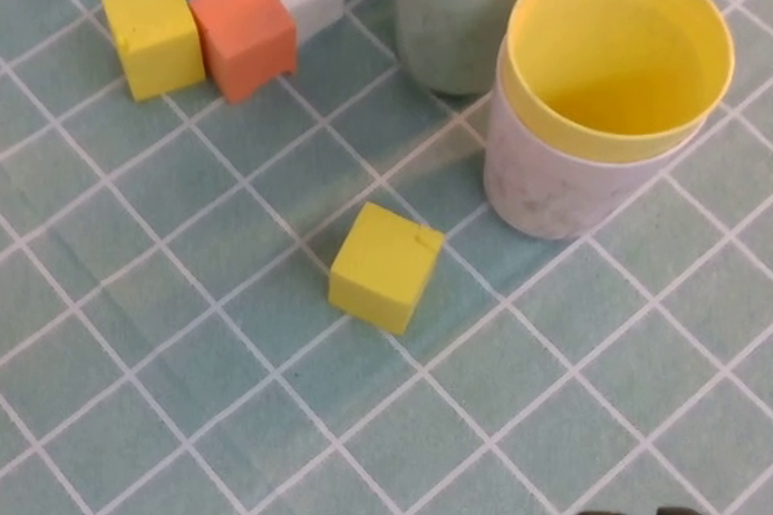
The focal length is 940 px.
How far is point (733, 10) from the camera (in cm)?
44.7
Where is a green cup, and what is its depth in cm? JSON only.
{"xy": [452, 3], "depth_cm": 36.4}
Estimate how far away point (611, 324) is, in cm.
39.5
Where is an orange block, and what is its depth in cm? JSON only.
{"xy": [245, 23], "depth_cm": 40.6}
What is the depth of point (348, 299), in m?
0.384
